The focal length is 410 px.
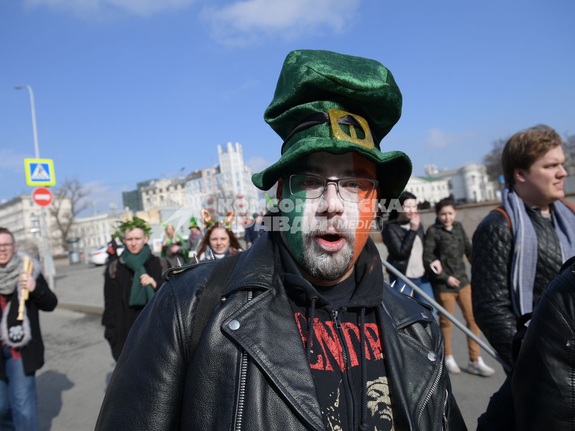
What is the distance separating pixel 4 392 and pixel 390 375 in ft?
12.5

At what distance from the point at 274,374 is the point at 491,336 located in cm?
156

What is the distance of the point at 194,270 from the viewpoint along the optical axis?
4.73 feet

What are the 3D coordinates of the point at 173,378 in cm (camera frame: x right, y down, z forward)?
(-33, 48, 120)

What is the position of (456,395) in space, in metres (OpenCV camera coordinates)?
(1.75, 1.86, 4.22)

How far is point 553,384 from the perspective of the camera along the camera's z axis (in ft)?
4.25

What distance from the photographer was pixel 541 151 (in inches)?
89.3

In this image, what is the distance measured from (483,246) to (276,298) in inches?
62.5

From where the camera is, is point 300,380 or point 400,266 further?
point 400,266

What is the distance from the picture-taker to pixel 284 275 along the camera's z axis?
143 cm

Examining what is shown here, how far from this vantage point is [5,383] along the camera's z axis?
367 cm

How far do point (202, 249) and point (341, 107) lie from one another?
4.52 meters

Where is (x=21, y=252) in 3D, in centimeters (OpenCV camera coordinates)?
(-265, 36, 408)

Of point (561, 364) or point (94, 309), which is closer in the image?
point (561, 364)

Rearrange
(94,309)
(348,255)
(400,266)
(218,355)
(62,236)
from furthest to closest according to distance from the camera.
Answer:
(62,236)
(94,309)
(400,266)
(348,255)
(218,355)

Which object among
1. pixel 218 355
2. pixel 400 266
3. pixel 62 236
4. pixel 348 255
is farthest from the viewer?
pixel 62 236

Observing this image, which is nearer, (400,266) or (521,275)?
(521,275)

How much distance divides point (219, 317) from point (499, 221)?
183 centimetres

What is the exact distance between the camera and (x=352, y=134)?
147 centimetres

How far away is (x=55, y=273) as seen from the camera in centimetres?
2345

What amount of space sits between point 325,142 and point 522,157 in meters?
1.55

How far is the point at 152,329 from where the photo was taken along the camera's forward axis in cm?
127

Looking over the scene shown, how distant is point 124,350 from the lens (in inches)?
51.0
